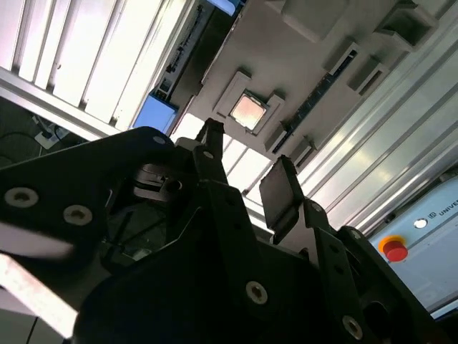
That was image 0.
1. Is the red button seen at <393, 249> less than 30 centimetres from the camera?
no
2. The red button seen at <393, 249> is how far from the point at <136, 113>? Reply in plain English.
Straight line: 38.9 centimetres.
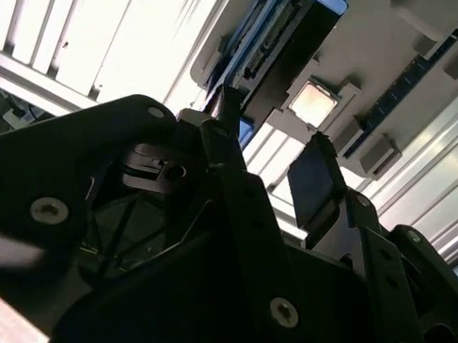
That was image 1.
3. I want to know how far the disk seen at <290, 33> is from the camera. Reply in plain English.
Roughly 15.8 centimetres from the viewpoint.
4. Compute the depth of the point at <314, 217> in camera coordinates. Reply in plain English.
12.6 centimetres, roughly.
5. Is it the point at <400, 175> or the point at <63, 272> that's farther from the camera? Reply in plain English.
The point at <400, 175>.
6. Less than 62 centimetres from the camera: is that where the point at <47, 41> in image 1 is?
yes
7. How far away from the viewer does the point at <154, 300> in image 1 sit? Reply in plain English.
It's 6.6 centimetres away.
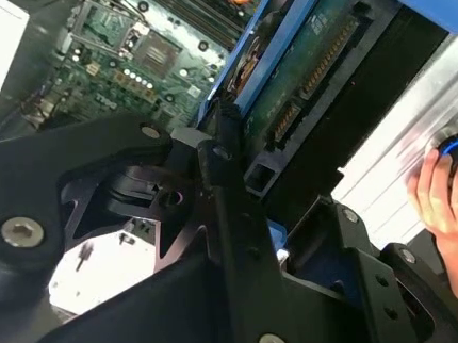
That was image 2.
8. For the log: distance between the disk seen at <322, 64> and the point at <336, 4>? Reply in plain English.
I get 1.8 centimetres.
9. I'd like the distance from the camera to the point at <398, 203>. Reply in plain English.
I'd say 59.3 centimetres.
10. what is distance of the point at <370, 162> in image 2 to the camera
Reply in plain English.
That's 56.1 centimetres.
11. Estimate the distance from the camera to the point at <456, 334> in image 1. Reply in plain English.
Maybe 9.0 centimetres.
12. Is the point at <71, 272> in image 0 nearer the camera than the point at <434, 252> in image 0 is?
yes
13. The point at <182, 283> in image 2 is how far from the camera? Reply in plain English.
7.6 centimetres from the camera.
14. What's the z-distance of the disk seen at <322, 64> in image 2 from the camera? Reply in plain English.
Looks like 11.0 centimetres.
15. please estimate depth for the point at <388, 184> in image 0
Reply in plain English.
Maybe 39.5 centimetres.
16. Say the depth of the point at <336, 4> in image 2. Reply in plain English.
Around 11.3 centimetres.
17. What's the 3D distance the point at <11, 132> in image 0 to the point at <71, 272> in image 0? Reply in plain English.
Close to 157.0 centimetres.
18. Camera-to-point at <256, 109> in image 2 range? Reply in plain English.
14.2 centimetres from the camera.
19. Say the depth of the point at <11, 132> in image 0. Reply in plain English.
Approximately 128.9 centimetres.
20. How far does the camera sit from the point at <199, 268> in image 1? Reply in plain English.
Somewhere near 7.5 centimetres.
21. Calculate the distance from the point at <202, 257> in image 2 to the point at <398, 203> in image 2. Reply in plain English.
Somewhere around 56.6 centimetres.
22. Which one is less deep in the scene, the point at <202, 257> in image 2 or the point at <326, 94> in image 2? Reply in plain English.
It's the point at <202, 257> in image 2.
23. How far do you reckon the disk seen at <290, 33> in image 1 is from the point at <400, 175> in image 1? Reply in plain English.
About 27.6 centimetres.
